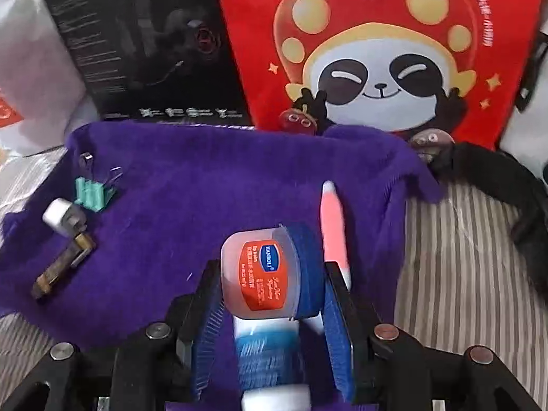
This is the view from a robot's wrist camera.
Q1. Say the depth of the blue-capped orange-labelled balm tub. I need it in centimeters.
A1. 10.7 cm

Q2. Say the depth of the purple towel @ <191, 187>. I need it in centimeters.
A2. 27.6 cm

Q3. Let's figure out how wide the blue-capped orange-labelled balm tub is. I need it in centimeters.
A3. 3.5 cm

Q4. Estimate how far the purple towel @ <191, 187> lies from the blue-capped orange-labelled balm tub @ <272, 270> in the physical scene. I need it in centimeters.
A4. 18.5 cm

